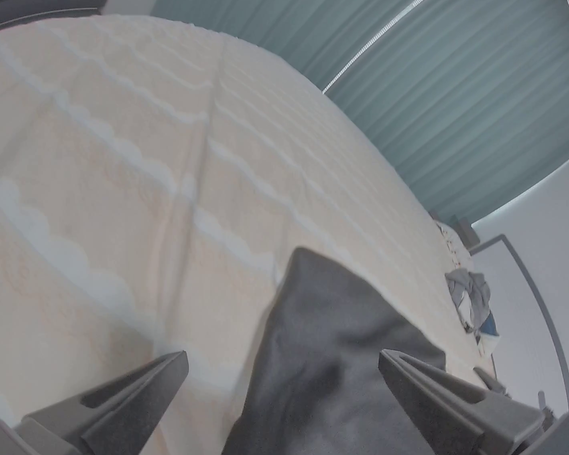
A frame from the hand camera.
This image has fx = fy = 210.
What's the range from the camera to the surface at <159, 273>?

Somewhere near 9.2 centimeters.

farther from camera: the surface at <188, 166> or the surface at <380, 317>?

It would be the surface at <380, 317>.

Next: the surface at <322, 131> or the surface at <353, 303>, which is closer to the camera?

The surface at <353, 303> is closer to the camera.

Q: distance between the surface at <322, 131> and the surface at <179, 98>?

It's about 34.8 centimeters.

